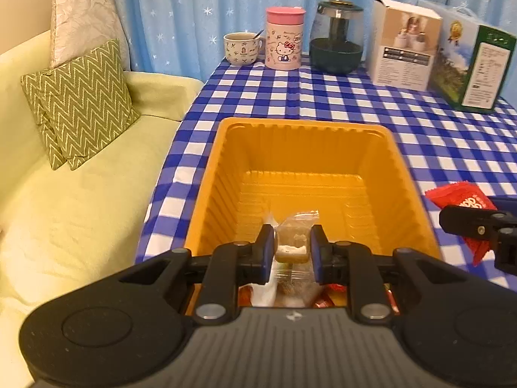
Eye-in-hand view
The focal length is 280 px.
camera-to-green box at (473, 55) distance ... 44.6 centimetres
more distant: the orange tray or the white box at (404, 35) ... the white box
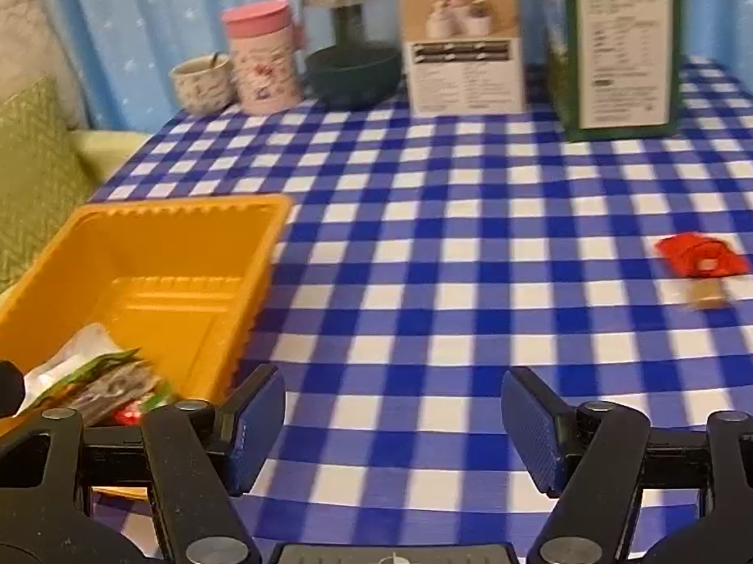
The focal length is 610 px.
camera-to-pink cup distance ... 72.5 centimetres
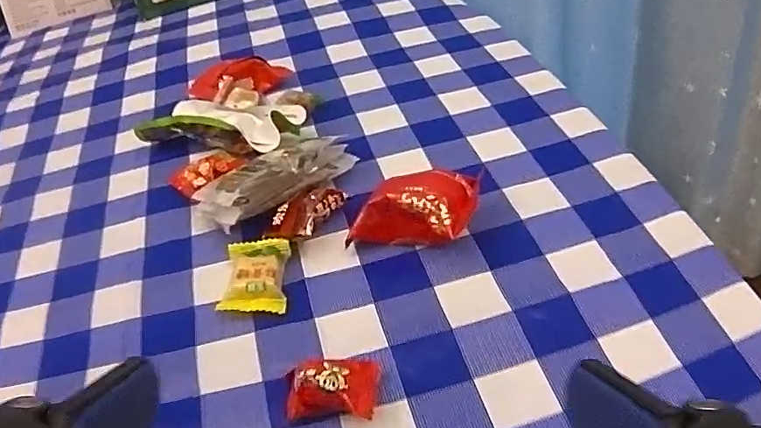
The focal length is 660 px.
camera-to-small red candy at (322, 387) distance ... 24.1 centimetres
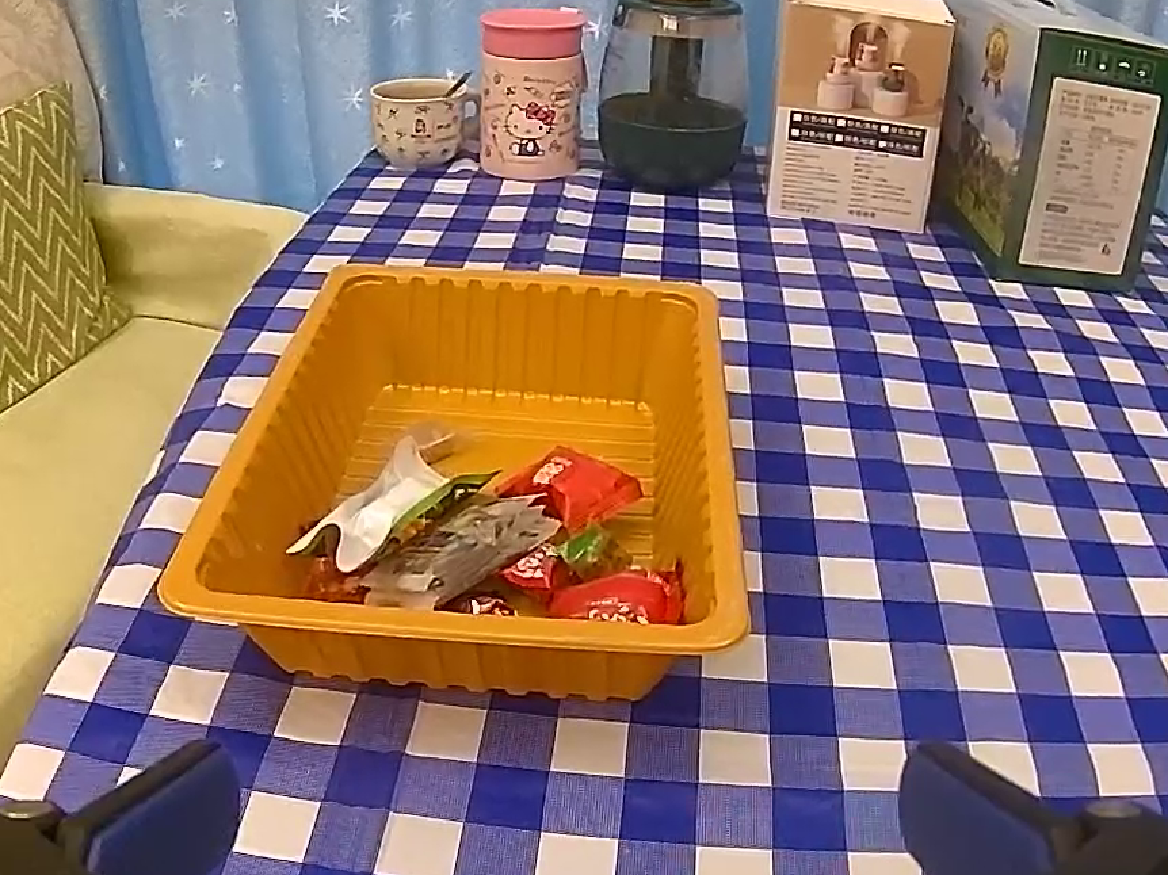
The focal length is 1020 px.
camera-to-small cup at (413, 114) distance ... 80.9 centimetres
